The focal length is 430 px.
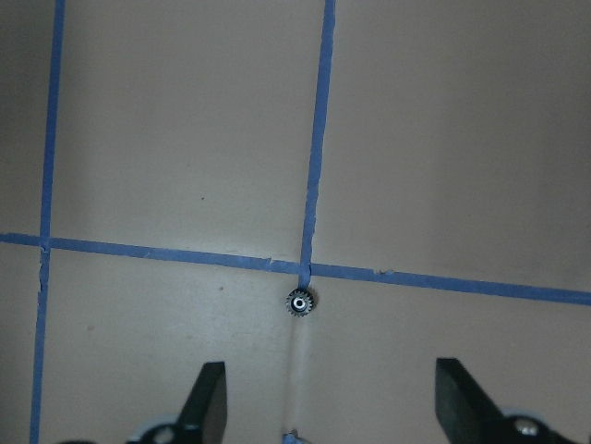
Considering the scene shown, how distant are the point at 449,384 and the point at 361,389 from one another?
22.8 centimetres

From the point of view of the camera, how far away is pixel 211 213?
365 mm

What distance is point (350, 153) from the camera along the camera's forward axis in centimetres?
34.4

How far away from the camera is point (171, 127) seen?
14.54 inches

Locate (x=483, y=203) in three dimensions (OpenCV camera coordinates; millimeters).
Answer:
(142, -14, 328)

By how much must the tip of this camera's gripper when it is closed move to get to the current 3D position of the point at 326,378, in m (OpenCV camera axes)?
(0.012, 0.071, 0.192)

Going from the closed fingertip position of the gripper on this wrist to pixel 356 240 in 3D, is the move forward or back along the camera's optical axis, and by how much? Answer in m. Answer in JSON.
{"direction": "forward", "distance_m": 0.184}

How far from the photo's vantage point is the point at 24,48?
391 millimetres

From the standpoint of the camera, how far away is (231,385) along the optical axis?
1.201 feet

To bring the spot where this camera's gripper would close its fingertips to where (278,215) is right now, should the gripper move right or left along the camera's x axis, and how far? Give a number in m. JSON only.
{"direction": "left", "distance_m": 0.027}

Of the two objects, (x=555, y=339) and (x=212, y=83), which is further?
(x=212, y=83)

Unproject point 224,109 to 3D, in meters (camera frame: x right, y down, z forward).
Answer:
(-0.061, -0.094, 0.360)

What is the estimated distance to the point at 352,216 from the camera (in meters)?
0.345

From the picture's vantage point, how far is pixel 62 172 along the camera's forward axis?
38.8 centimetres

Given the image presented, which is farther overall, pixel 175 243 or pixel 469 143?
pixel 175 243

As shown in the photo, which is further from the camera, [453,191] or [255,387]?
[255,387]

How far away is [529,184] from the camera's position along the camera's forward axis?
12.66 inches

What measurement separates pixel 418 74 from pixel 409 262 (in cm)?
14.6

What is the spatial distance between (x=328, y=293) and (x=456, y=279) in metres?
0.100

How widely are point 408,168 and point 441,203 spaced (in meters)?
0.037

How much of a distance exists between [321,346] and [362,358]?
0.111 feet

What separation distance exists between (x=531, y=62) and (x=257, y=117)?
0.700ft

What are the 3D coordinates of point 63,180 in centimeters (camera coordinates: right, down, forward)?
(-21.2, -3.7, 38.9)

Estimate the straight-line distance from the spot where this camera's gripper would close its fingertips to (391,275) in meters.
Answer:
0.192

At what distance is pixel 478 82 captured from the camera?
0.326 metres
